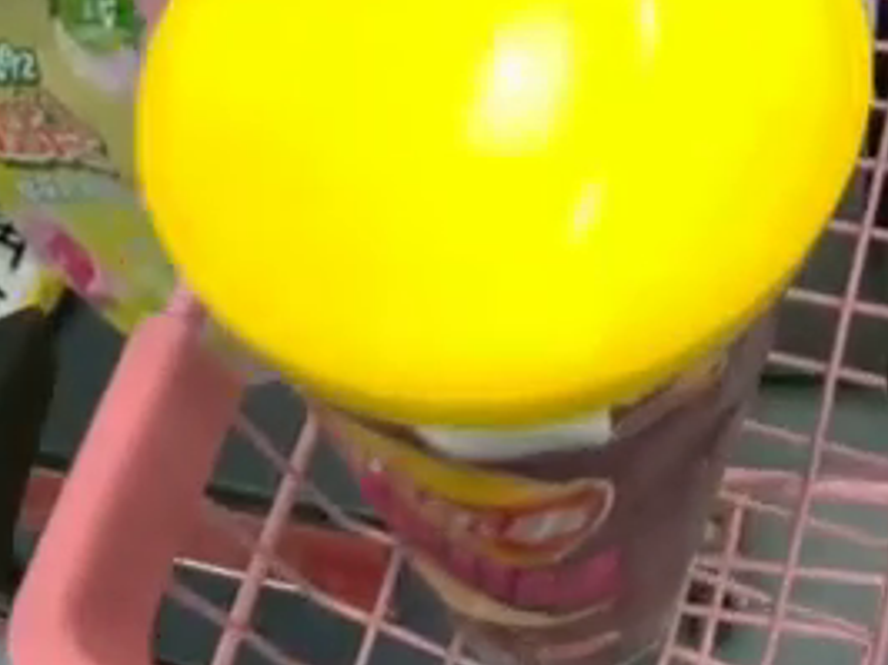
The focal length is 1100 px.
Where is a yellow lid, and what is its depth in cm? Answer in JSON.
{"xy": [502, 111], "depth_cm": 8.6}
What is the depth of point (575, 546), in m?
0.139
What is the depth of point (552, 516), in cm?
12.5
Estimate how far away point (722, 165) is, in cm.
8.3
